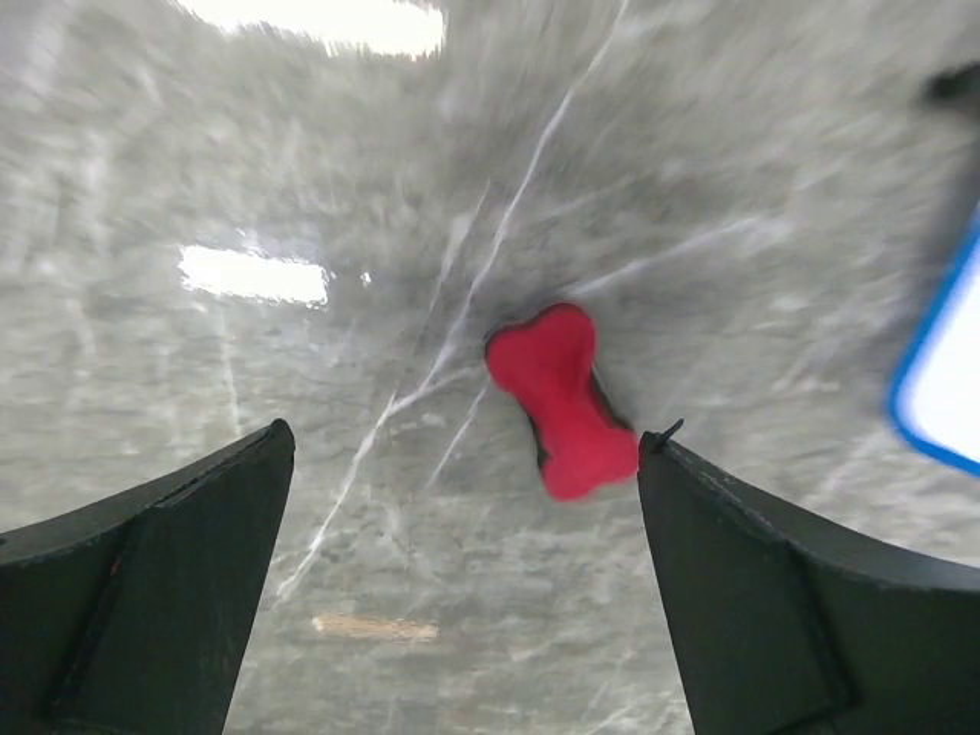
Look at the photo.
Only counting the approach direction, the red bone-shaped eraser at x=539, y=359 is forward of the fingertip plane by 4.8 cm.
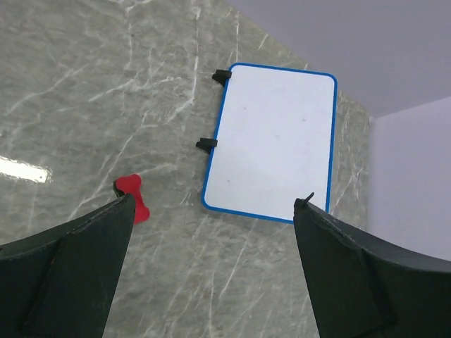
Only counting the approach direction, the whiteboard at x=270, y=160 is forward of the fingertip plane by 24.0 cm.
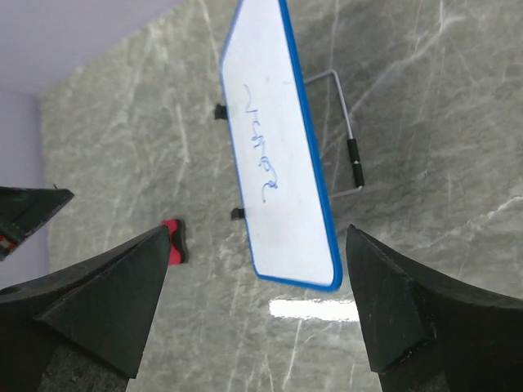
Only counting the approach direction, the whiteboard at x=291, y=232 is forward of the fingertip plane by 7.8 cm.
